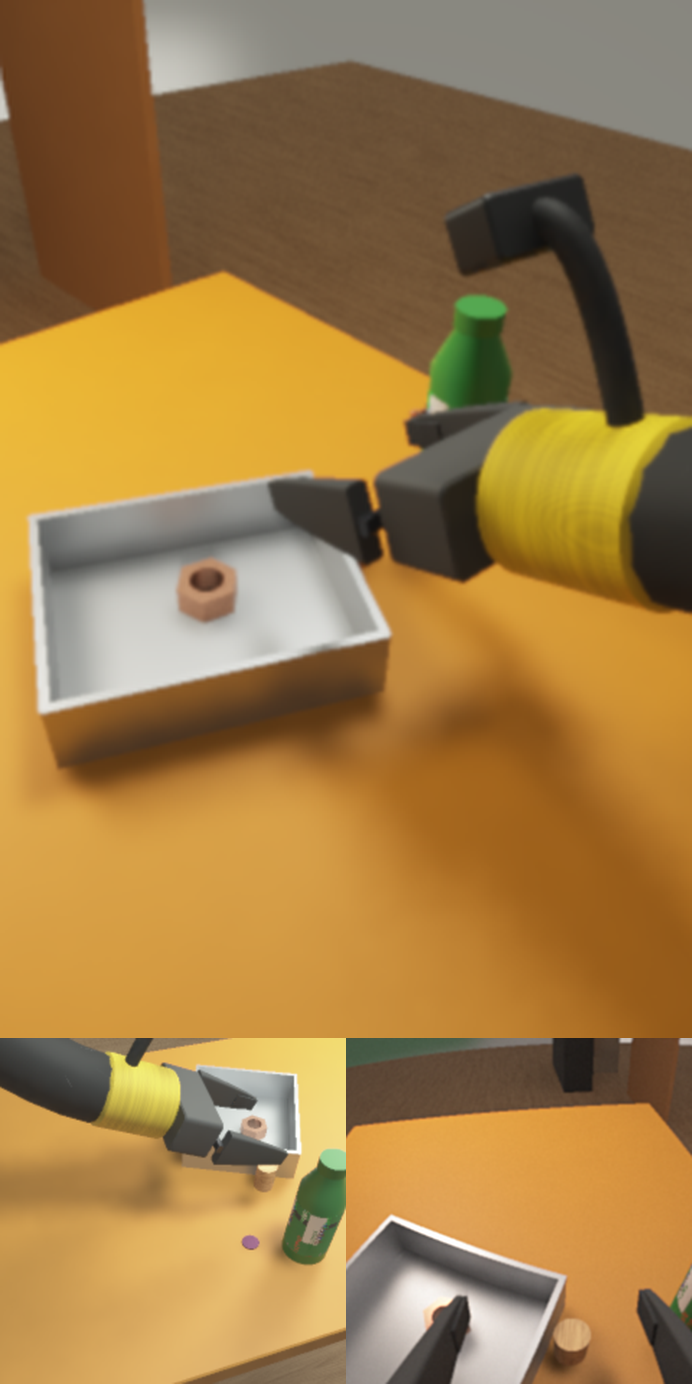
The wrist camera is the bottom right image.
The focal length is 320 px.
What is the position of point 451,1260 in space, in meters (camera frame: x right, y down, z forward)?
(-0.060, 0.044, 0.273)

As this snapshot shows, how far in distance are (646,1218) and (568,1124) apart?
21.4 cm

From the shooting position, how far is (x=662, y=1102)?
195.6 cm

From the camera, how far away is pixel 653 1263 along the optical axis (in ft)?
0.89

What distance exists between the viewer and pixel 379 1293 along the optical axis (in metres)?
0.27

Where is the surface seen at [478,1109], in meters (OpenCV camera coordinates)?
(-0.359, -0.860, 2.606)

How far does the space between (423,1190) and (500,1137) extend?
5.64 inches

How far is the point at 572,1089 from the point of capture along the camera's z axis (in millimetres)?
2713

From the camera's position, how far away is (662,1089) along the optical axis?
191.7 centimetres

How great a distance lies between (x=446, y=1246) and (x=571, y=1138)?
0.25 metres

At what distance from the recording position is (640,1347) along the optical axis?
216 millimetres

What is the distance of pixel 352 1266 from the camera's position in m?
0.24

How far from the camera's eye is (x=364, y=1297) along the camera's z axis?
26.2 centimetres

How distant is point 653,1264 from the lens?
0.883 feet

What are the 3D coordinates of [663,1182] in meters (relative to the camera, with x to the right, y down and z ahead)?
(0.172, -0.030, 0.348)
